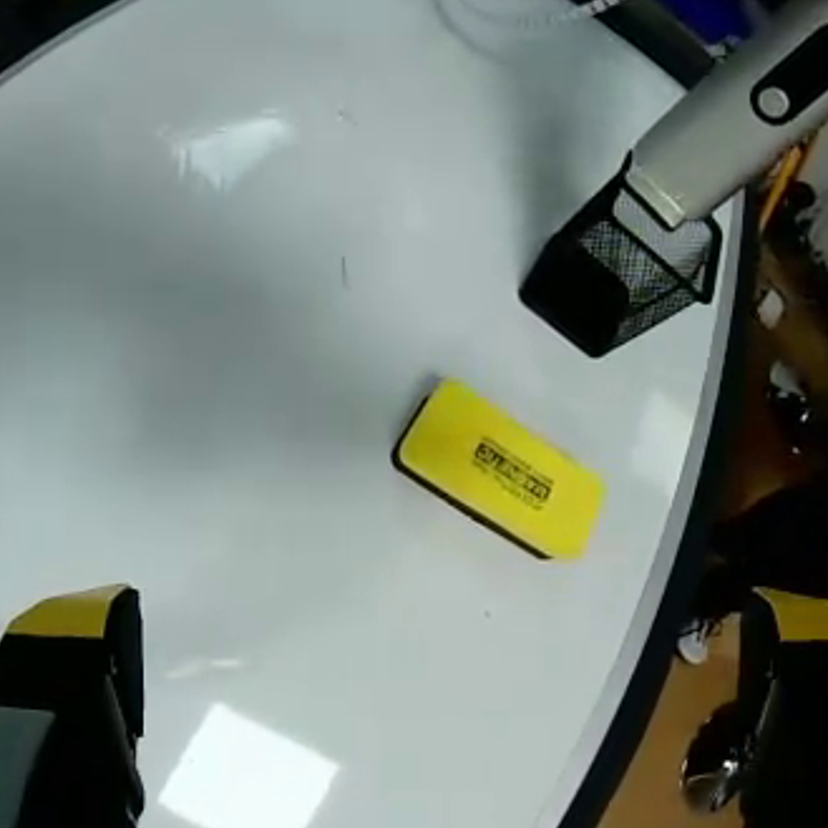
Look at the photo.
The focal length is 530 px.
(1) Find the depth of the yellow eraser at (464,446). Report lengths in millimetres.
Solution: The yellow eraser at (464,446) sits about 263 millimetres away.
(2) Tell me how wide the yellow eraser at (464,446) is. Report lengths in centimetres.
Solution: I'd put it at 5.3 centimetres.
